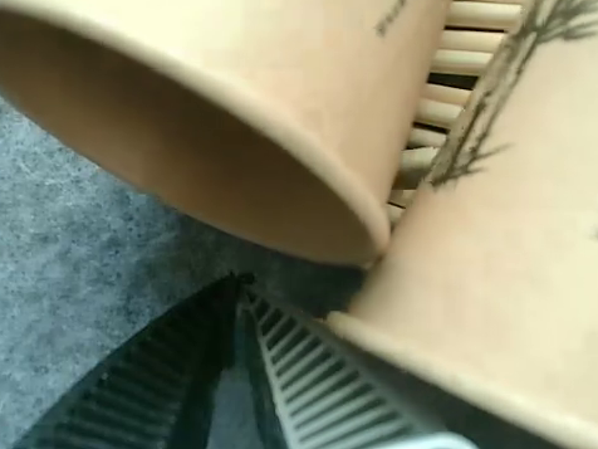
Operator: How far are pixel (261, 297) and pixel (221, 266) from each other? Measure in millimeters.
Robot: 19 millimeters
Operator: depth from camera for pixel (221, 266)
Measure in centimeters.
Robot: 13.2 centimeters
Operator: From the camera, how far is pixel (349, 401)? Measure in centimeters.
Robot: 8.8 centimeters
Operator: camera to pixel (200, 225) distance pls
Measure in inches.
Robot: 5.2 inches
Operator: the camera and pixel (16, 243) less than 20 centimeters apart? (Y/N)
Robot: Y
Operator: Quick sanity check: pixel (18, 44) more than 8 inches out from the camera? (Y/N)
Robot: N
